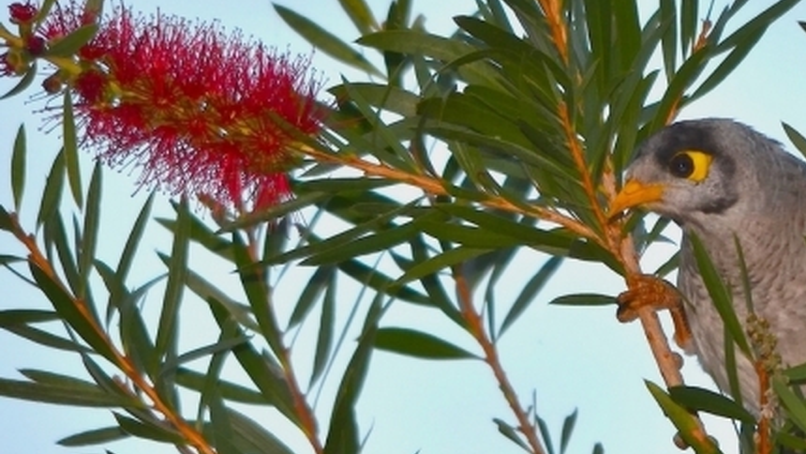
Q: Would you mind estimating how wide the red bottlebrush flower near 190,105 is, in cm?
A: 4.2 cm.
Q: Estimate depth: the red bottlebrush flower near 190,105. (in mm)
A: 513 mm.
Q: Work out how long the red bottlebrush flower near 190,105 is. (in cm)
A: 7.4 cm.
